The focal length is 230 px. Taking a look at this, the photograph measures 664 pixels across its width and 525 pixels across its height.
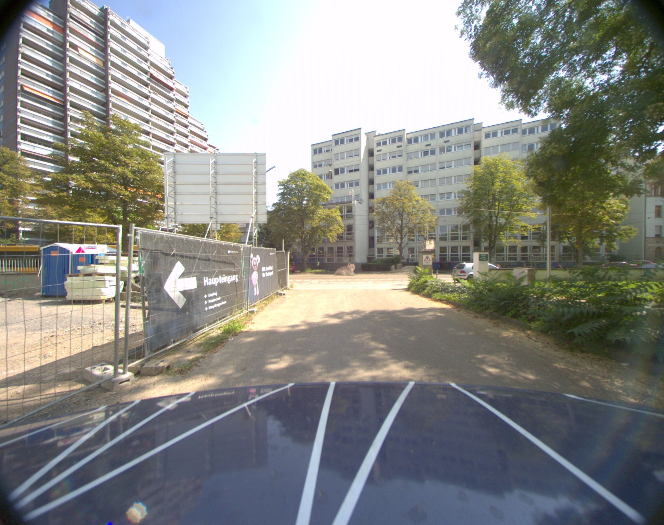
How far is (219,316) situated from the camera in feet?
17.0

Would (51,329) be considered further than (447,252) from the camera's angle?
No

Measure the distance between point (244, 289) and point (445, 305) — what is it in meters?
6.31

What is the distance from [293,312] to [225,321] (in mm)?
2330

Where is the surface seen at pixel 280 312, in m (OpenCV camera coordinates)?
(-1.71, 1.53, 7.54)

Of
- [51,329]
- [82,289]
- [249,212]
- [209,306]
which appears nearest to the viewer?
[209,306]

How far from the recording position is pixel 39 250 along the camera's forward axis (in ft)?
6.97

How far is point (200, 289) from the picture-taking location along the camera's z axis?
15.3 feet

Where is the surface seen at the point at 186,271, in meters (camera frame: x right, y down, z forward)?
(-2.69, 0.11, 4.27)

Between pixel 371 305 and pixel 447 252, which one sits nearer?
pixel 371 305

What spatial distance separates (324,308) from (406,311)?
2.74 m

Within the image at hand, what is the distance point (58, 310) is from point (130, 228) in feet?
30.2

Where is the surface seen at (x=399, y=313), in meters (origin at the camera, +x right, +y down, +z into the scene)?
(2.05, 1.49, 7.24)

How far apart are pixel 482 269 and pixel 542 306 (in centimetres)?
794

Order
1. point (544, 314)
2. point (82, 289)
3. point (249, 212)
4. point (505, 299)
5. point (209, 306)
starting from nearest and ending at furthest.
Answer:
point (544, 314) → point (209, 306) → point (505, 299) → point (82, 289) → point (249, 212)

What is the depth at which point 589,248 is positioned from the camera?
117ft

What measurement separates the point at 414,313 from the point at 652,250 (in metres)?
61.7

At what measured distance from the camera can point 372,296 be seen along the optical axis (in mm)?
10563

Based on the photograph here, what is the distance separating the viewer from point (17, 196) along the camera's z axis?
63.6 feet

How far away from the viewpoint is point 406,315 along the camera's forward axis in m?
6.95

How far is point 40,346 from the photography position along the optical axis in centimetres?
484

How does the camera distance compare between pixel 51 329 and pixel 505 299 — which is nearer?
pixel 505 299

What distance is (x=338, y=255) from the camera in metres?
40.8
